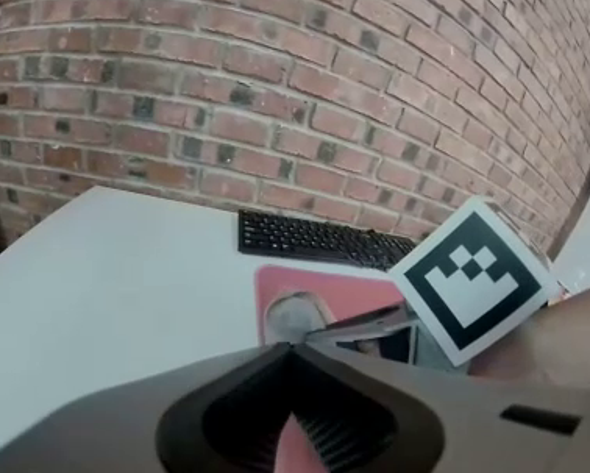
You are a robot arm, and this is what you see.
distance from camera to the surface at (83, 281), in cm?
Around 20.8 cm.
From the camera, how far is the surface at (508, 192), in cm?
Somewhere near 61.4 cm.
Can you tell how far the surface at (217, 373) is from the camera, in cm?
That's 7.7 cm.
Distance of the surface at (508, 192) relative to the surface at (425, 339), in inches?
~32.6 in
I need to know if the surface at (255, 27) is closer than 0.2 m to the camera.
No.
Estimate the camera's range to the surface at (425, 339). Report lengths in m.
Somewhere near 0.113 m.
